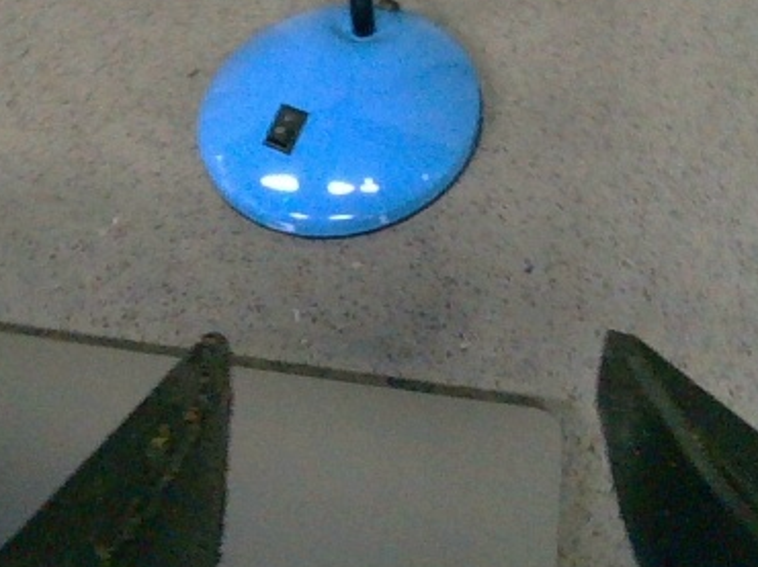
> How far must I push the gripper forward so the fingertips line up with the laptop at (x=373, y=496) in centimetres? Just the number.
11.8
> Vertically, in the gripper's view, how far is the laptop at (x=373, y=496) from the jaws' center line in centimetres? Just the number. Positive means up.
-17.5
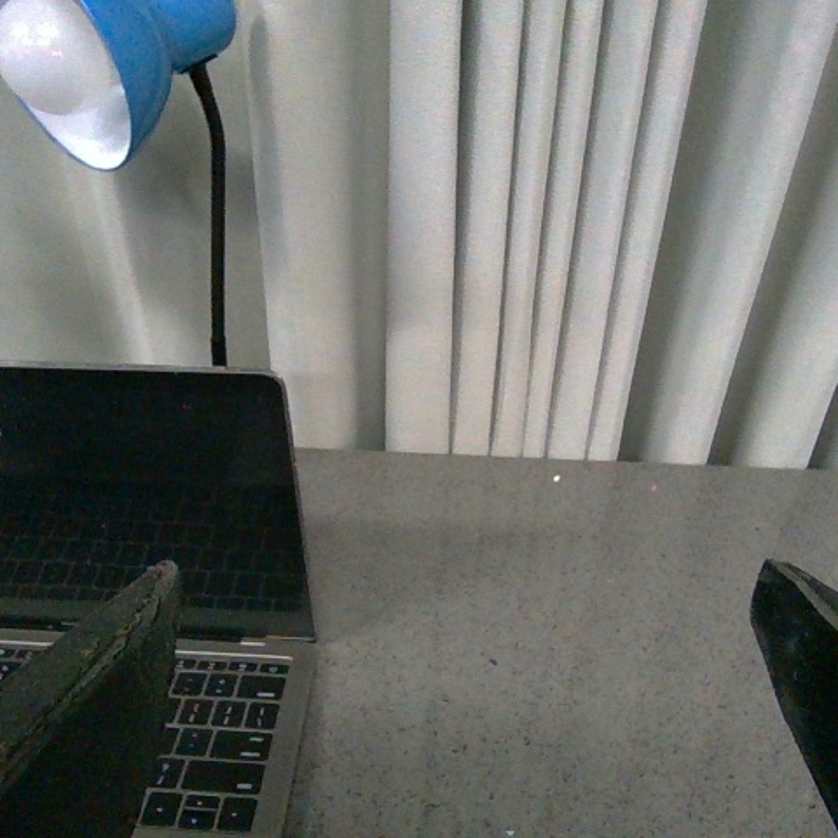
> How far must I push the gripper forward so the fingertips line up with the blue desk lamp at (x=103, y=63) in centimetres? Just the number.
32.5
> Vertically, in the gripper's view, how far is the blue desk lamp at (x=103, y=63) from the jaws' center line in centimetres? Just the number. Count up as positive.
+5.4
